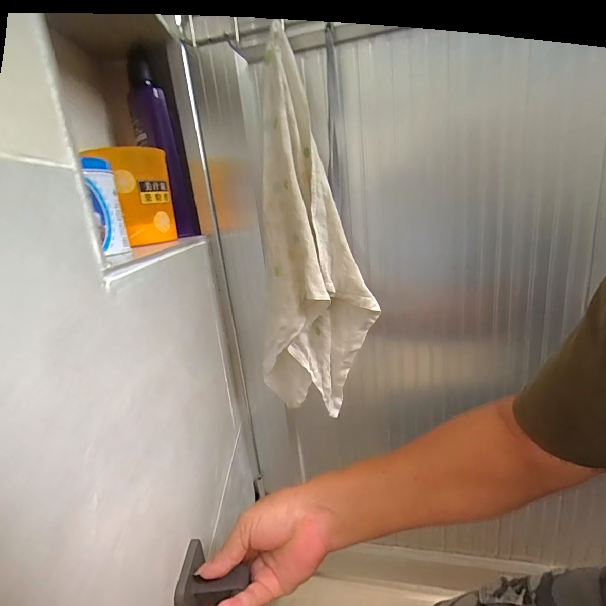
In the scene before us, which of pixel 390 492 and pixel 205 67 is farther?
pixel 205 67

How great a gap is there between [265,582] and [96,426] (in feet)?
0.744

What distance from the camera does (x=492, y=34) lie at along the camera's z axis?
439 millimetres

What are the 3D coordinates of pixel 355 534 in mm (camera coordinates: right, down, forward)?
(48, 213, 324)

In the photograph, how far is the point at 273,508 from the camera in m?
0.330

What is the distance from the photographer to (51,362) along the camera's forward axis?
0.190m

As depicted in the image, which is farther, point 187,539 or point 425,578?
point 425,578

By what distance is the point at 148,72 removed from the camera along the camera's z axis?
0.497 meters

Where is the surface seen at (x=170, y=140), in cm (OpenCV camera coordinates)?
(-19.4, -23.8, 51.4)

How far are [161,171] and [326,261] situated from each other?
9.65 inches

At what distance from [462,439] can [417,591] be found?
0.560 m

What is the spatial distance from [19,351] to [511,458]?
37.4cm

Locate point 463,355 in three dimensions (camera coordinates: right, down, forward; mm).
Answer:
(344, 113, 756)

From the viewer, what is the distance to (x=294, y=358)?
536mm

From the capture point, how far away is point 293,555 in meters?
0.317

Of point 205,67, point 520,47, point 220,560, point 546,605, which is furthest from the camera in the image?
point 205,67

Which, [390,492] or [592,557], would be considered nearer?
[390,492]

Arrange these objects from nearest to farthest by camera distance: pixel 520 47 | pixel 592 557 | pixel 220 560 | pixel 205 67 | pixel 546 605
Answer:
pixel 220 560 → pixel 546 605 → pixel 520 47 → pixel 205 67 → pixel 592 557

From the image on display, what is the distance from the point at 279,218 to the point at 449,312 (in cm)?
43.5

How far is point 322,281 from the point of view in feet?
1.453

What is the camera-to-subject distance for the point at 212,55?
1.591ft

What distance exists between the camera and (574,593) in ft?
1.205

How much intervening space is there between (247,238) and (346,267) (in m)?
0.197
